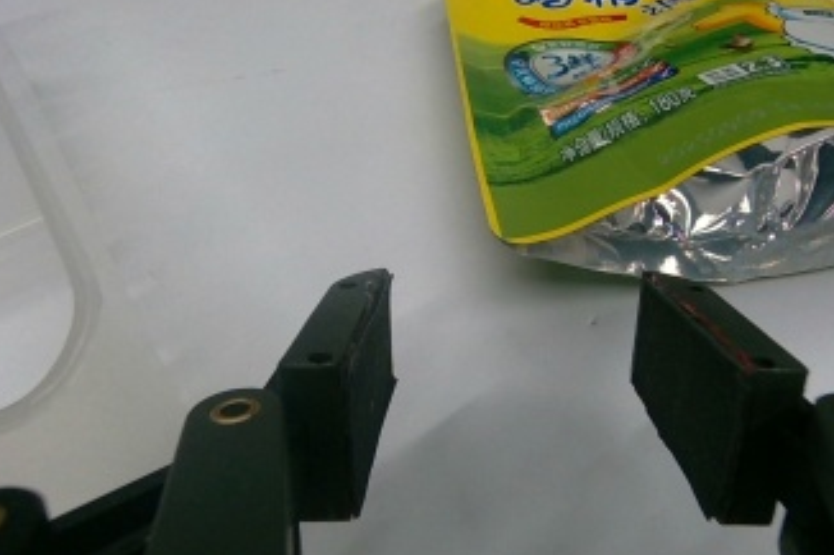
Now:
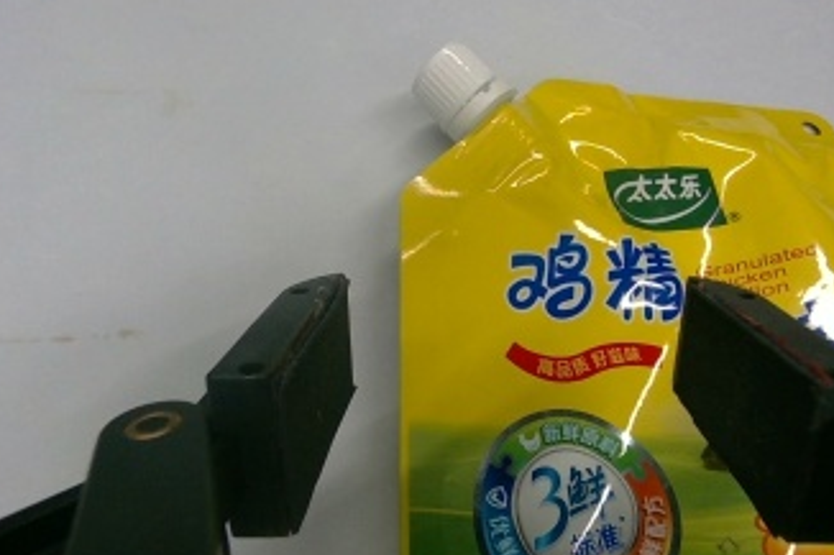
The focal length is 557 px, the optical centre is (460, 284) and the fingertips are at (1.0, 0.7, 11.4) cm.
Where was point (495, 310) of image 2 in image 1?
[506, 6]
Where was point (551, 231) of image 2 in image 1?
out of view
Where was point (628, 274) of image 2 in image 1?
out of view
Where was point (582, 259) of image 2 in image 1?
out of view
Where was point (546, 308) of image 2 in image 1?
[542, 5]
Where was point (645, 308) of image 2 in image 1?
[611, 0]
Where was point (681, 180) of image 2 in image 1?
out of view
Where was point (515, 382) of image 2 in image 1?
[524, 29]
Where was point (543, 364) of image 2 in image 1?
[542, 23]
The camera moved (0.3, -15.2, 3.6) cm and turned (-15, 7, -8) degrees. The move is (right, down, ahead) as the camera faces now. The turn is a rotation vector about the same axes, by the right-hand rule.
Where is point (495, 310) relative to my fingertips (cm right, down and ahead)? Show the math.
Match in image 1: (506, 6)
Lens distortion: small
Without the rotation = (506, 6) rotated by (15, -7, 8) degrees = (497, -199)
Parallax in y = -199 - 310 = -509 px
Pixels from centre = -199 - 284 = -483 px
Depth = (focal length · move down - pixels from centre · move ahead) / parallax = (557 · (-15.2) - (-483) · 3.6) / (-509) = (-8466.4 - (-1738.8)) / (-509) = -6727.6 / (-509) = 13.2 cm
Right of the camera = (x - centre x) · depth / focal length = (495 - 460) · 13.2 / 557 = 0.8 cm
Down from the camera = (y - centre y) · depth / focal length = (310 - 284) · 13.2 / 557 = 0.6 cm
From the fingertips = (right, down, depth) - fingertips = (0.8, 0.6, 13.2) - (1.0, 0.7, 11.4) = (-0.2, -0.1, 1.8) cm
Would the fingertips close on that exact spot? no
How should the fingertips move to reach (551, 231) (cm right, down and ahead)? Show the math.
Match in image 1: out of view, so can't triangulate
Depth by eye ≈ 14.0 cm
Right of the camera = (x - centre x) · depth / focal length = (551 - 460) · 14.0 / 557 = 2.3 cm
Down from the camera = (y - centre y) · depth / focal length = (231 - 284) · 14.0 / 557 = -1.3 cm
From the fingertips = (right, down, depth) - fingertips = (2.3, -1.3, 14.0) - (1.0, 0.7, 11.4) = (1.3, -2.0, 2.6) cm
Would the fingertips close on that exact spot? no
